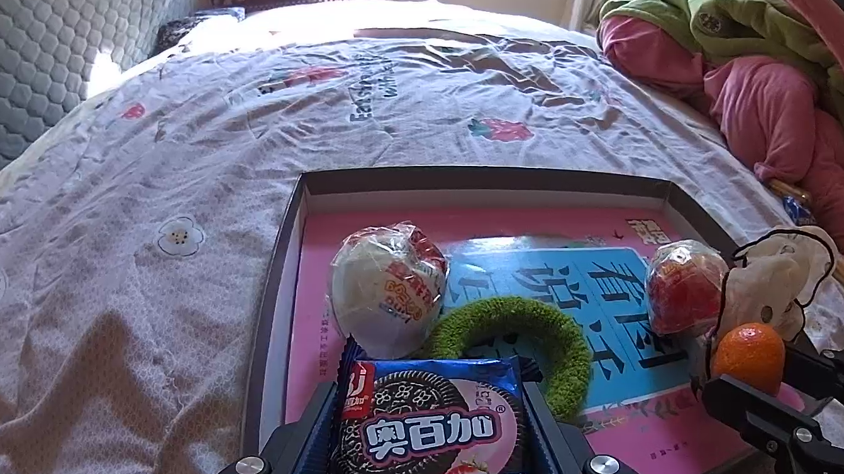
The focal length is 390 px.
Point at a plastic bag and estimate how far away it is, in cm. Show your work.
Position in the image: (387, 274)
Edges: (330, 290), (444, 290)
Size in pixels = 444 - 330 = 114 px
Physical size ≈ 4.8 cm
Distance from the camera = focal length * physical size / size in pixels = 390 * 4.8 / 114 = 16.4 cm
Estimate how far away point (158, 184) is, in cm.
24.9
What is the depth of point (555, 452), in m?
0.080
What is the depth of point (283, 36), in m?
0.611
